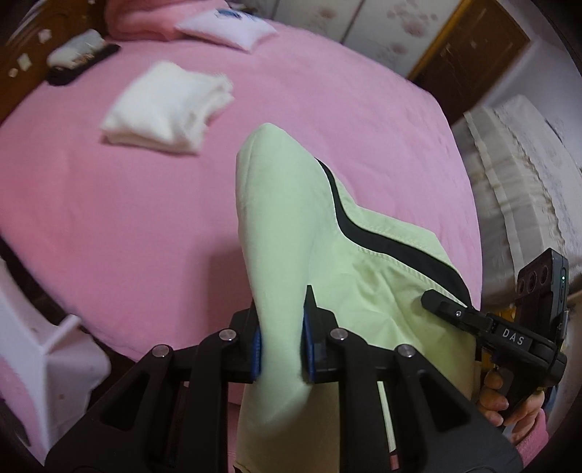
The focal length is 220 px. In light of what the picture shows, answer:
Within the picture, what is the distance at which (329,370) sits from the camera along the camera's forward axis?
0.209 feet

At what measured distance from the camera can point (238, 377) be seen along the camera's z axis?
6.4cm

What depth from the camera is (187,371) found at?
61 mm

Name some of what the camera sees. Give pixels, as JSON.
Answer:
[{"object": "pink bed", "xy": [108, 203]}, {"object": "light green garment", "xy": [291, 226]}]
